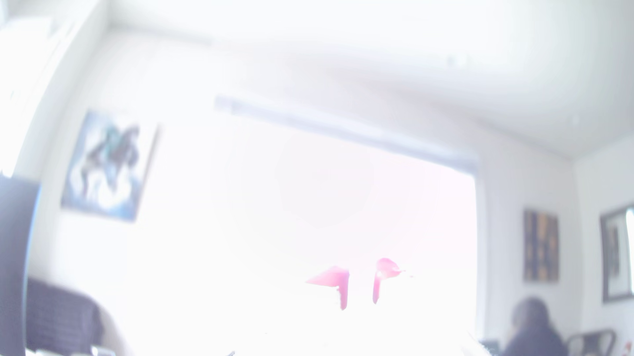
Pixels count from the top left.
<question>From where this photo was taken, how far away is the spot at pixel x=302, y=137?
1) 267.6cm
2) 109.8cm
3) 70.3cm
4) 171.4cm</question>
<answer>2</answer>
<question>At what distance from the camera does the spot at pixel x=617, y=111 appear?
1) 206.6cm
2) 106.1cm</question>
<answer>2</answer>
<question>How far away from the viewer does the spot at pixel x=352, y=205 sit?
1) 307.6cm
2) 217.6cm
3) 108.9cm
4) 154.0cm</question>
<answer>3</answer>
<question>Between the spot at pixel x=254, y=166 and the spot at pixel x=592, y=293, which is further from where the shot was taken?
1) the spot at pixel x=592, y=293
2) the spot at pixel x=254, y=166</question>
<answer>1</answer>
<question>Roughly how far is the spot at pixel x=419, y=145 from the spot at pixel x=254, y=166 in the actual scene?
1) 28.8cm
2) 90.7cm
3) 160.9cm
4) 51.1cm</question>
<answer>4</answer>
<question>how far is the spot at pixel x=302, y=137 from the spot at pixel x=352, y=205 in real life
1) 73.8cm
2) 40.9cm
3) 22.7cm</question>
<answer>3</answer>
